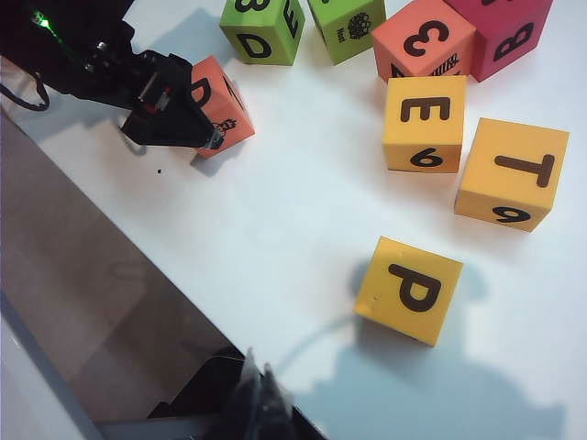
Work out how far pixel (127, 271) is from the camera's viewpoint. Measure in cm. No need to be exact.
Roughly 126 cm from the viewpoint.

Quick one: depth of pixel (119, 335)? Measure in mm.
Depth: 1208 mm.

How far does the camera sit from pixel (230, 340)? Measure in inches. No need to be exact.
I'd say 13 in.

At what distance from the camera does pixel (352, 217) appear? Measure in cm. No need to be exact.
Roughly 32 cm from the viewpoint.

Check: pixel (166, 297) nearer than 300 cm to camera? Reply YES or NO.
YES

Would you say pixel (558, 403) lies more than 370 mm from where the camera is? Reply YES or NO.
NO

